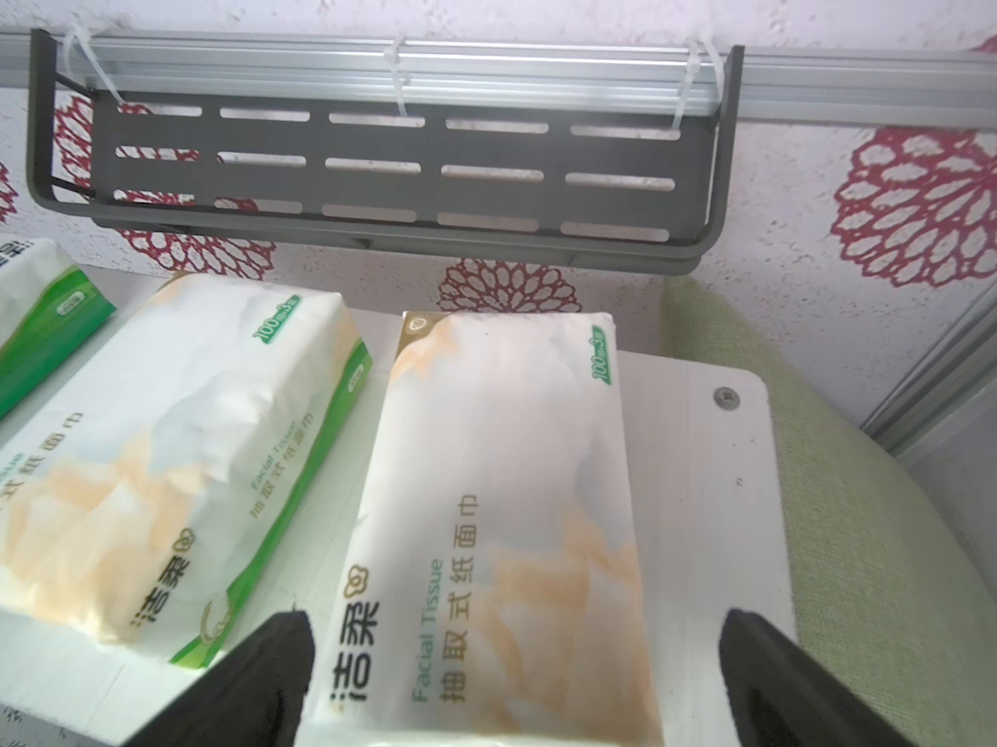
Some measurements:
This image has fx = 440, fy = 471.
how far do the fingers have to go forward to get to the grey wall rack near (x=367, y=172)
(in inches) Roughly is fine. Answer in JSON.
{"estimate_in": 12}
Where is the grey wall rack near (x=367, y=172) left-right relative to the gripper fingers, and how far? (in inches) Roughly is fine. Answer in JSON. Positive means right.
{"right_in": -4}
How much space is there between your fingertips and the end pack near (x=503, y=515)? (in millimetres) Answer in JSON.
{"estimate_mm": 37}
